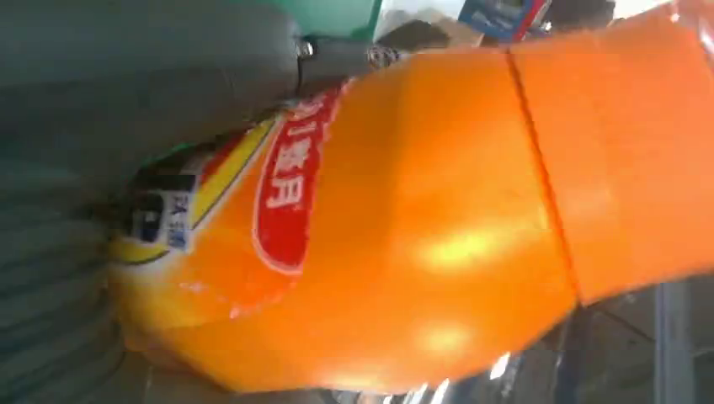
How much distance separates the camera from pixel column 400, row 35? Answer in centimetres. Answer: Roughly 85.2 cm from the viewpoint.
